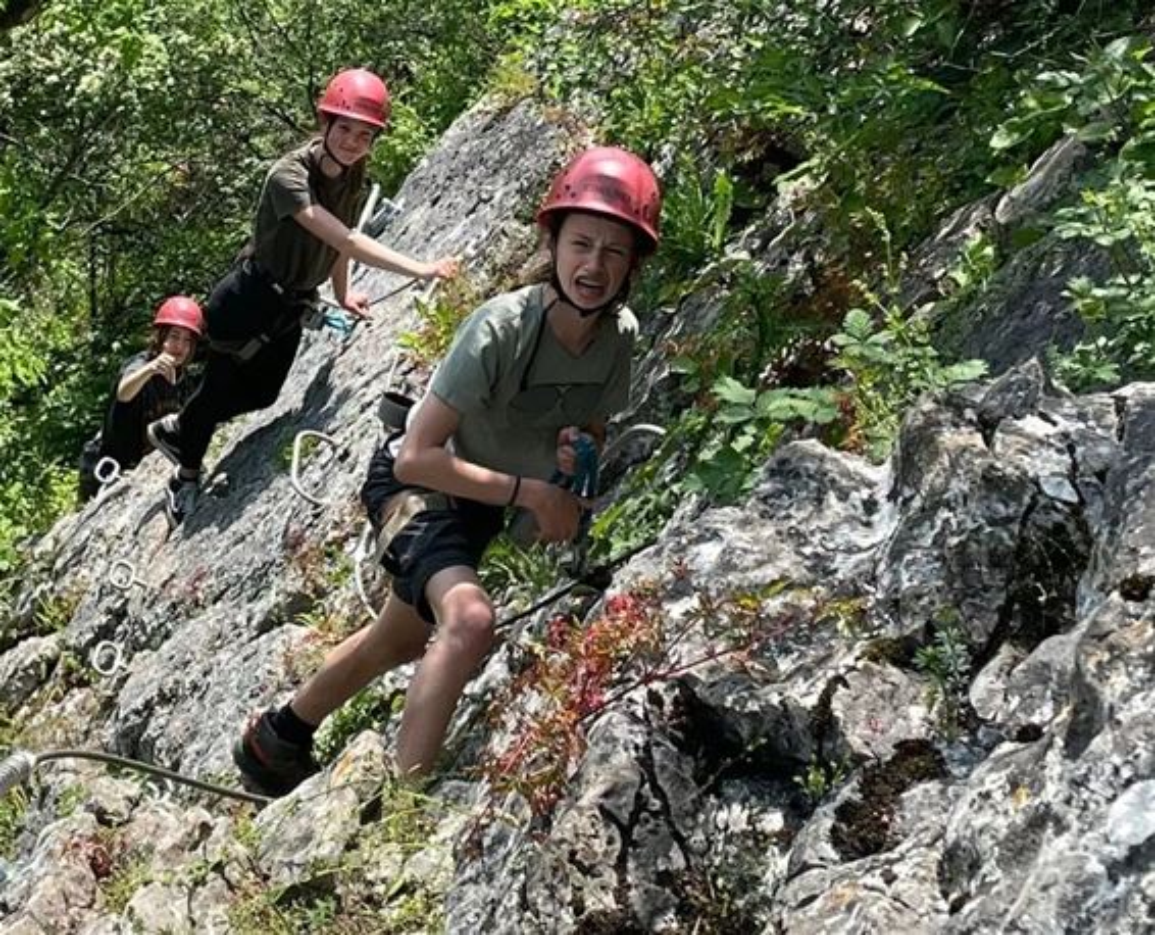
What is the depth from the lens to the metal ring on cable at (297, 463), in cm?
890.2
